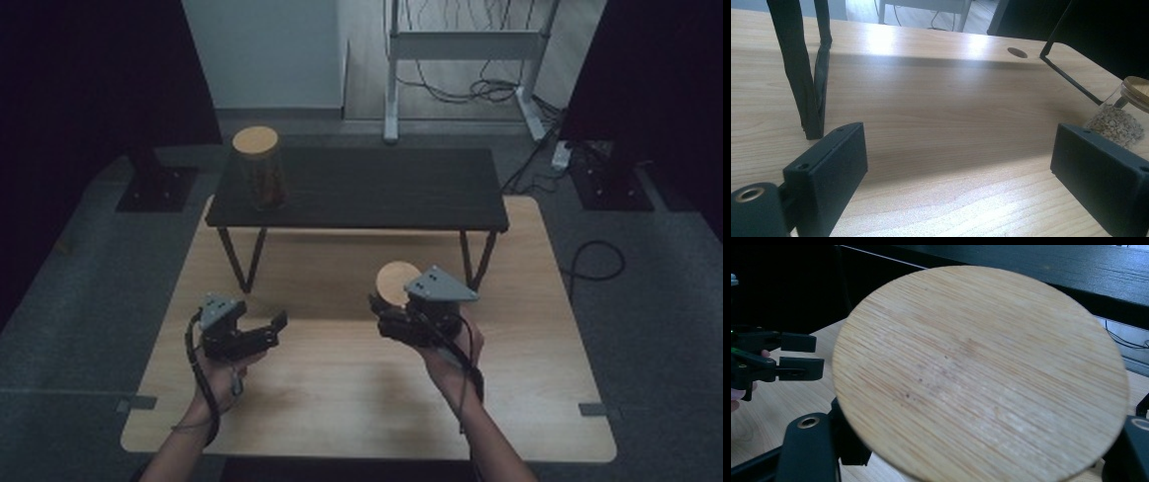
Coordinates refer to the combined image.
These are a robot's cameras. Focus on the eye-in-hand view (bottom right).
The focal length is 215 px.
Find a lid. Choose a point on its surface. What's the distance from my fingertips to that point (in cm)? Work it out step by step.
Where the fingertips would meet: at (956, 376), depth ≈ 11.2 cm
Lid: at (977, 373), depth ≈ 6.9 cm
Forward = object depth - fingertip depth = 6.9 - 11.2 = -4.3 cm
Right of the fingertips ≈ 0.3 cm
Down from the fingertips ≈ -0.3 cm
Distance = sqrt(forward^2 + right^2 + down^2) = sqrt((-4.3)^2 + 0.3^2 + (-0.3)^2) = 4.3 cm
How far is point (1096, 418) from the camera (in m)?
0.060
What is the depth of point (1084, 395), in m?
0.064
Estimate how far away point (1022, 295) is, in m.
0.091
